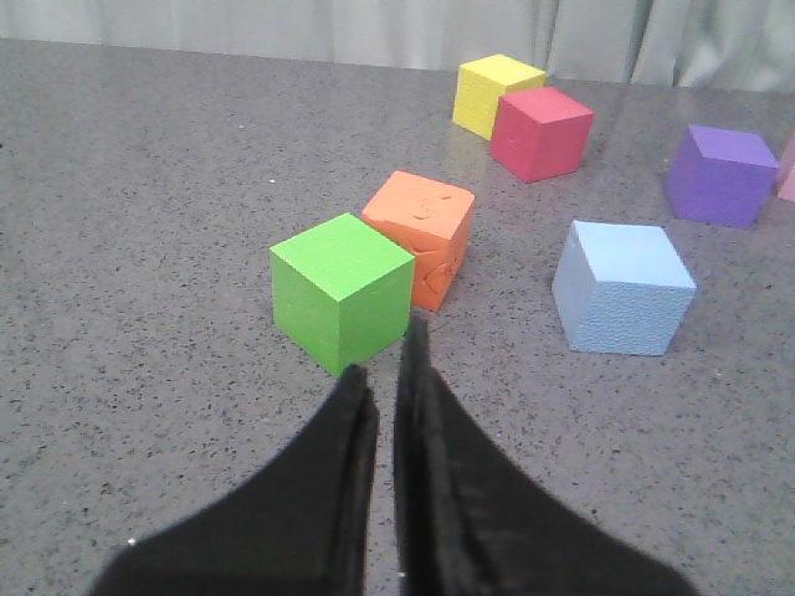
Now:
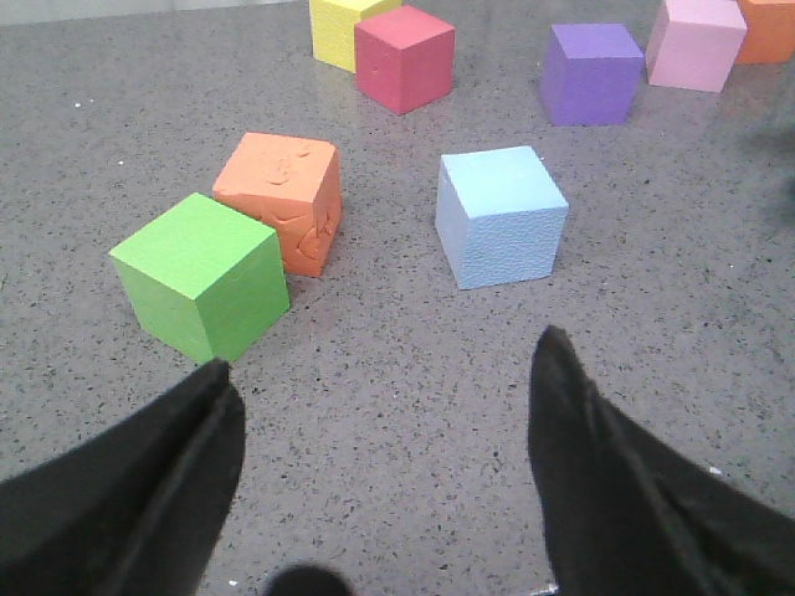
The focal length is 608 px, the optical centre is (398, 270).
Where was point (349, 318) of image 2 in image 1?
[461, 354]
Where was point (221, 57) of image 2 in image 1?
[369, 107]
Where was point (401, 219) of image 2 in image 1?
[519, 275]
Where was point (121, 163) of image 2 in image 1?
[272, 181]
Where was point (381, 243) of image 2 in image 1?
[498, 293]
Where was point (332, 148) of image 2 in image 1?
[472, 196]
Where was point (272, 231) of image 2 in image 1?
[411, 257]
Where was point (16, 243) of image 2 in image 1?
[176, 232]
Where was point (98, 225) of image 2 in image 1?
[247, 229]
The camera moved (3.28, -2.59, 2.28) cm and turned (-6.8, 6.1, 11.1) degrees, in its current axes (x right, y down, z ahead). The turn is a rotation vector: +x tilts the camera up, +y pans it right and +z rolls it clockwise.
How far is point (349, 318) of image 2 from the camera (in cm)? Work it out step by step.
Same point in image 1: (461, 354)
Lens distortion: small
Corrected for the turn = (461, 354) rotated by (6.8, -6.1, -11.1) degrees = (404, 274)
Shift in x = 404 - 349 = 55 px
Pixels from centre = 404 - 398 = 6 px
Depth = (focal length * move right - pixels from centre * move ahead) / shift = (608 * 3.28 - 6 * 2.28) / 55 = (1994.24 - 13.68) / 55 = 1980.56 / 55 = 36.0 cm
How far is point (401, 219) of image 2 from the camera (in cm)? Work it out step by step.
Same point in image 1: (519, 275)
Lens distortion: small
Corrected for the turn = (519, 275) rotated by (6.8, -6.1, -11.1) degrees = (446, 186)
Shift in x = 446 - 401 = 45 px
Pixels from centre = 446 - 398 = 48 px
Depth = (focal length * move right - pixels from centre * move ahead) / shift = (608 * 3.28 - 48 * 2.28) / 45 = (1994.24 - 109.44) / 45 = 1884.8 / 45 = 41.9 cm
